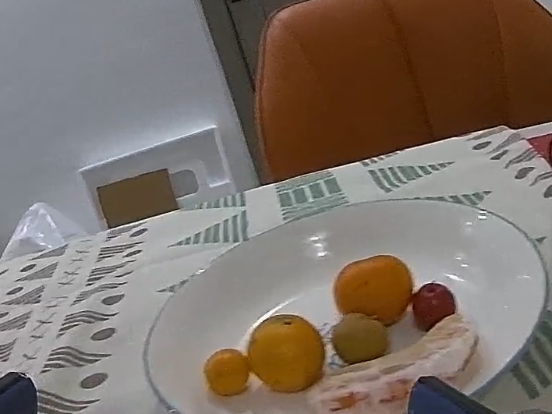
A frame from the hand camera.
The span of the small orange near (374,285) from edge to edge is 0.04 m.
The camera is separated from the small red fruit near (430,303) by 0.28 m.
The distance from the camera to the small orange near (374,285) is 0.29 m.
The distance between the camera and the green fruit near (361,338) comes out to 0.27 m.
The range from the camera to the white plate near (478,254) is 0.30 m.
